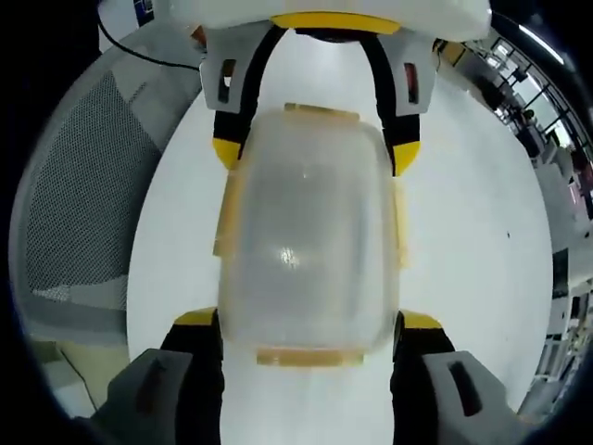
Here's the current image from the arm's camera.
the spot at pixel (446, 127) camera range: 26.6 cm
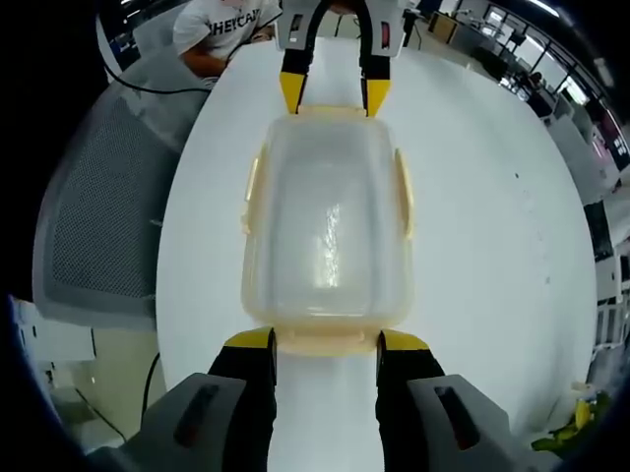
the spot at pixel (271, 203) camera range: 19.9 cm
